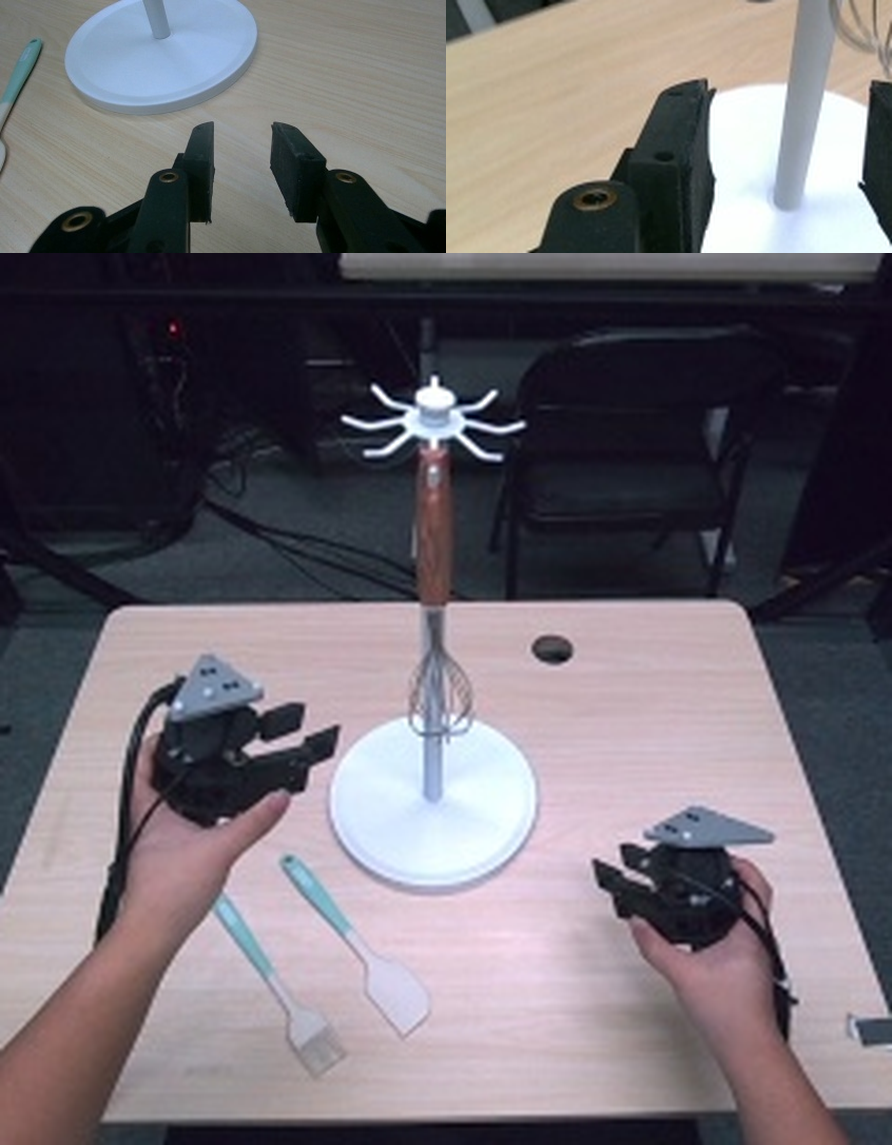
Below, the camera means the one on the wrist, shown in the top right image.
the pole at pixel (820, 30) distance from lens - 21 cm.
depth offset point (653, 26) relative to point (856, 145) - 12 cm.
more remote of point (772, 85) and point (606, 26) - Point (606, 26).
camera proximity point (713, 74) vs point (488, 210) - Point (488, 210).
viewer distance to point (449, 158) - 38 cm.
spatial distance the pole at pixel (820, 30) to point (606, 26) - 29 cm.
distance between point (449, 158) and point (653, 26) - 20 cm.
